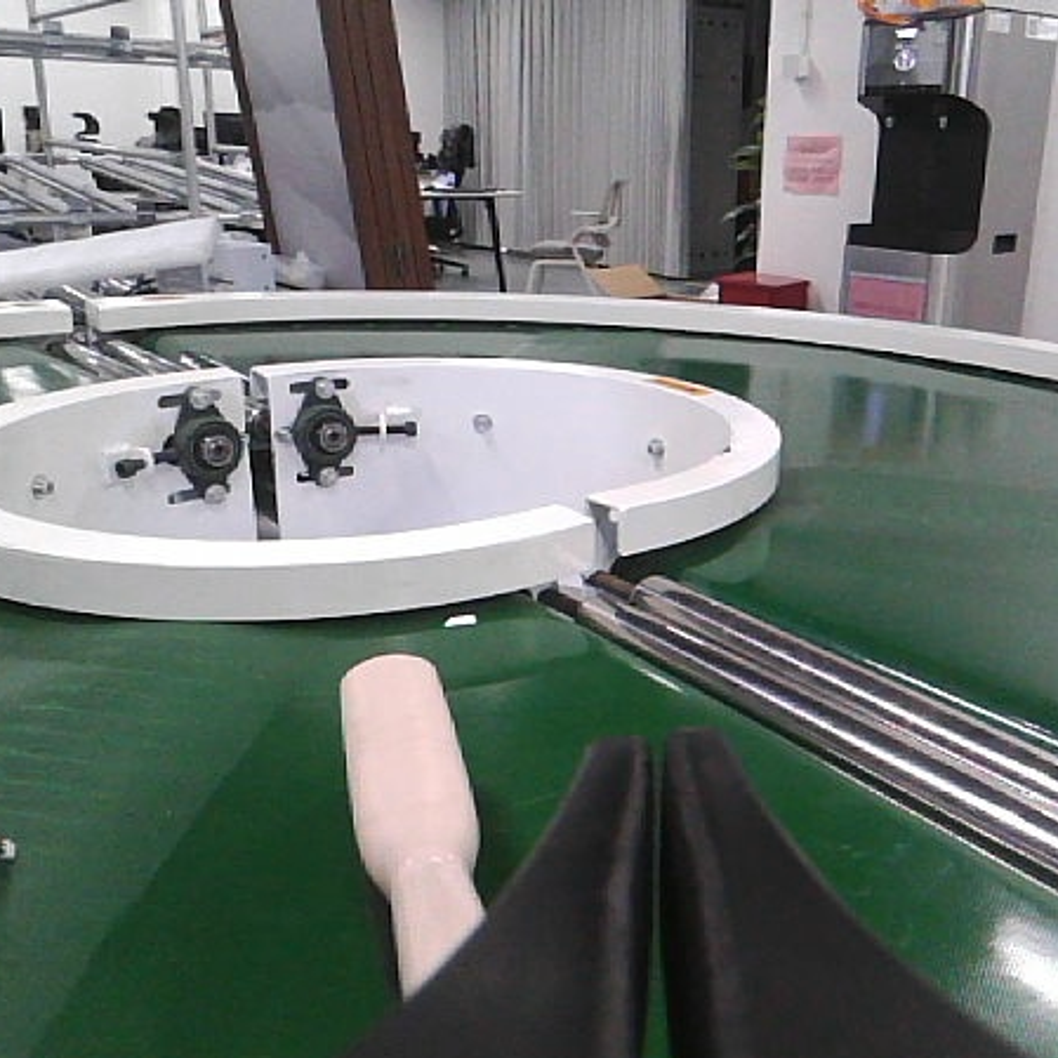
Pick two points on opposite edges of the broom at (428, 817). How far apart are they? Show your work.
True span ≈ 3.7 cm
Endpoints: (354, 834), (474, 807)
Apparent span = √((474 - 354)² + (834 - 807)²) = 123 px
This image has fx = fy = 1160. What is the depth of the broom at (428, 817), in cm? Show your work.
Depth = focal length × true span / apparent span = 1160 × 3.7 / 123 = 34.9 cm
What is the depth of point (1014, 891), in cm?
42.9
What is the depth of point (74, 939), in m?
0.390
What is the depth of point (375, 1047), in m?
0.067
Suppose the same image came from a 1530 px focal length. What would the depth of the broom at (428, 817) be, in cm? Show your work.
Depth = focal length × true span / apparent span = 1530 × 3.7 / 123 = 46.0 cm
